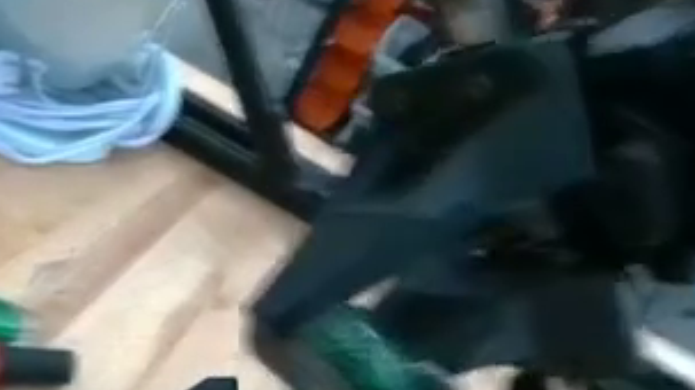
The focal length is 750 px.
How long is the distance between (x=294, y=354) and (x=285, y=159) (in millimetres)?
430

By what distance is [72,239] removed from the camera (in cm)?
40.4

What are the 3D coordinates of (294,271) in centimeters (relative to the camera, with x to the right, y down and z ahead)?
(-1.0, 1.5, 14.3)

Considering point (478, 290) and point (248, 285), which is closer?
point (478, 290)

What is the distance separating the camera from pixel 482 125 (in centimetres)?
15.6

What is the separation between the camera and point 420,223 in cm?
14.4

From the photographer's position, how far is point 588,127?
15.4 centimetres

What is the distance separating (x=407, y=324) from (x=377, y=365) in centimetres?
3.3

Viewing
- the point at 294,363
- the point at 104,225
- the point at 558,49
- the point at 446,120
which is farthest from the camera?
the point at 104,225

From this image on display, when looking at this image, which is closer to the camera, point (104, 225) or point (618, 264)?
point (618, 264)

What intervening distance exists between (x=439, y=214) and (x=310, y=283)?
0.029 m

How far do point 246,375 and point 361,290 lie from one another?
25.8cm

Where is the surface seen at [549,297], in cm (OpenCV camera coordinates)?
(4.4, 2.3, 16.2)

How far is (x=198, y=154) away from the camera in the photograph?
1.830 feet

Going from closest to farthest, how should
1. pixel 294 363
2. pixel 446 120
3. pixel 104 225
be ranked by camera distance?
pixel 294 363 → pixel 446 120 → pixel 104 225

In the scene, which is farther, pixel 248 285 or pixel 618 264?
pixel 248 285

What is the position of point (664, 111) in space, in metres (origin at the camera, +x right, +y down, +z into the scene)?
(0.069, -0.018, 0.167)

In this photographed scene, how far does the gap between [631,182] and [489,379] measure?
0.362 m

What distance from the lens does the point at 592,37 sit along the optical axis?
0.559ft

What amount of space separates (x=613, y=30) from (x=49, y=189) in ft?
1.150

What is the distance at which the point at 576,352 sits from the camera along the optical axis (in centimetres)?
16.9

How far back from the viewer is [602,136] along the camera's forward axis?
16.7 cm

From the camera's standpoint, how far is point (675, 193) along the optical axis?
0.165 meters
